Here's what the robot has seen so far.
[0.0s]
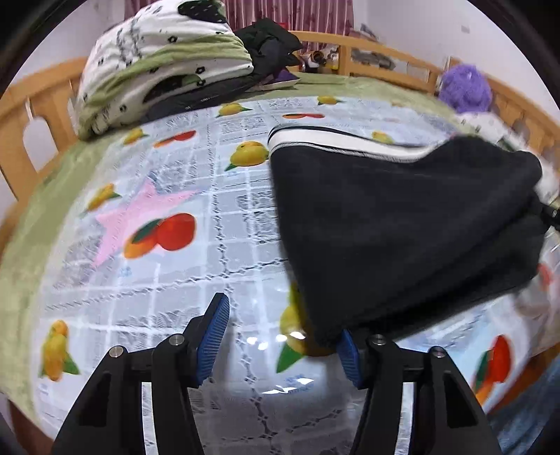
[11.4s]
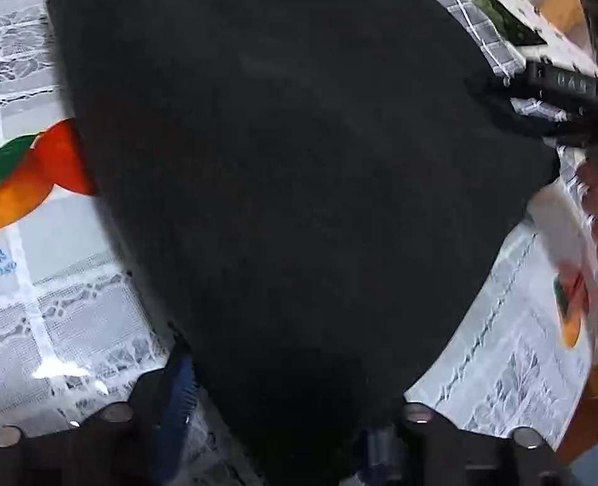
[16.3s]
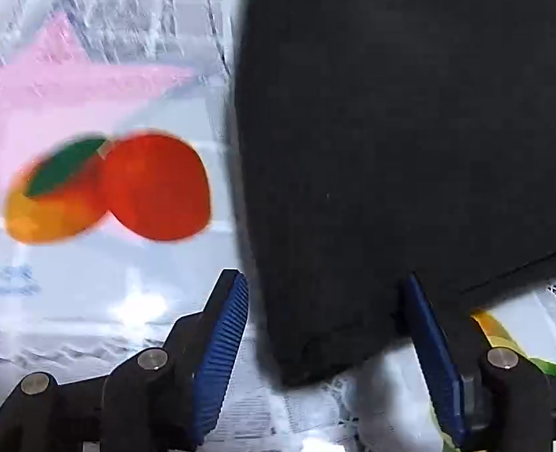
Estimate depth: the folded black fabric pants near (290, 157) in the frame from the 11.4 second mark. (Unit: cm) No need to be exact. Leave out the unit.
13
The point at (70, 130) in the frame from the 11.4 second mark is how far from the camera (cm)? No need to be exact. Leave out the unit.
15
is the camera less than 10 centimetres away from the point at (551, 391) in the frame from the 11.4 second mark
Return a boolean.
false
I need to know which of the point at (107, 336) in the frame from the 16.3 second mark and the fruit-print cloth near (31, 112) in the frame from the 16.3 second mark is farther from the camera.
fruit-print cloth near (31, 112) in the frame from the 16.3 second mark
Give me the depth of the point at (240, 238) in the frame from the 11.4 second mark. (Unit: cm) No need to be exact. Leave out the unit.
11
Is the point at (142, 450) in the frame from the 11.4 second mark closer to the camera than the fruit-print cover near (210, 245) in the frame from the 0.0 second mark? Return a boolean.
true
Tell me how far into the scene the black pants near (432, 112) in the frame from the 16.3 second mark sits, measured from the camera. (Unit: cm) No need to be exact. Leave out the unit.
15
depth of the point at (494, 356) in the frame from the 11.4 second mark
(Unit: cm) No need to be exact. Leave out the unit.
18
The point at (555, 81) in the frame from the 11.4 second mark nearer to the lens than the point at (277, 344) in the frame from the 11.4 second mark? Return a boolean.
false
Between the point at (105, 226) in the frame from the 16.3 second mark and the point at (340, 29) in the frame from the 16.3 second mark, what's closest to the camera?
point at (105, 226) in the frame from the 16.3 second mark
